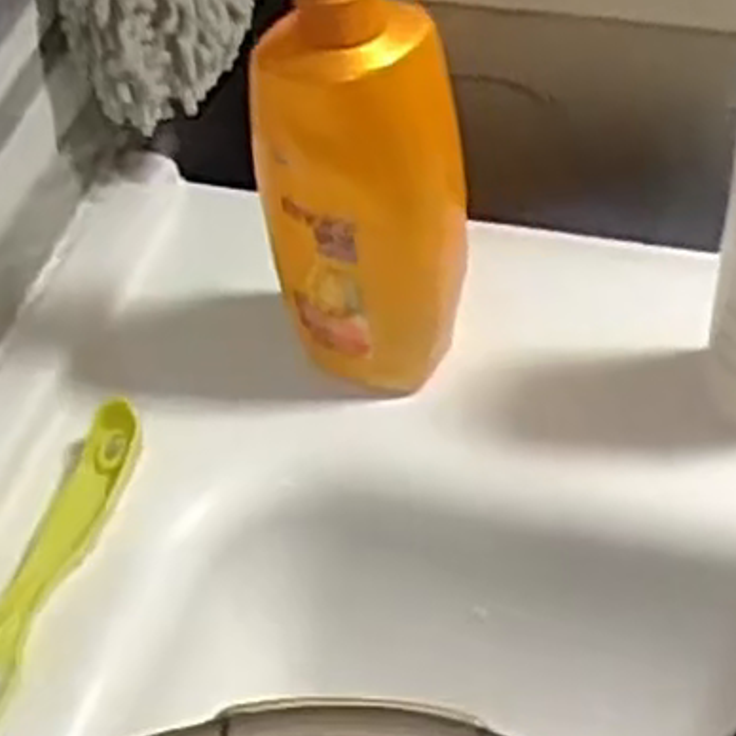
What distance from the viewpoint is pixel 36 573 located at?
0.63 metres

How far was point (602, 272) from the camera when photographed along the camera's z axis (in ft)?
2.37

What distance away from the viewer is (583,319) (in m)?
0.71

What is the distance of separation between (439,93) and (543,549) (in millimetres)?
218

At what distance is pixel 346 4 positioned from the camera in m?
0.54

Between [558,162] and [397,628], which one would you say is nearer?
[397,628]

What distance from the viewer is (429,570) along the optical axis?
650mm

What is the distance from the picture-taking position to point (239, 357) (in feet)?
2.36

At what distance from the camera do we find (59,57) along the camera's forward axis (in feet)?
2.31

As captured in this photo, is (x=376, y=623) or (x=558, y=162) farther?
(x=558, y=162)

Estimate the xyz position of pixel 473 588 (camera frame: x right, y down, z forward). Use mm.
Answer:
(50, 106, 645)

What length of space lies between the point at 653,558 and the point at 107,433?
0.879ft

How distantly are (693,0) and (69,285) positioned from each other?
0.35 meters

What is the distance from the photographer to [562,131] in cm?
75.7

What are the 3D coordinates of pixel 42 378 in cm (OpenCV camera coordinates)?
(-16.2, 0.6, 68.4)

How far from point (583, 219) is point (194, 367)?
235mm

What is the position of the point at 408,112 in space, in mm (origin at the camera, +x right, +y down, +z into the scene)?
(17, -106, 571)

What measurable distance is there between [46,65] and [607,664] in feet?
1.34

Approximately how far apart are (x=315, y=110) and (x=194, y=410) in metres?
0.18

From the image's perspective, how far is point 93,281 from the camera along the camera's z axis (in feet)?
2.37
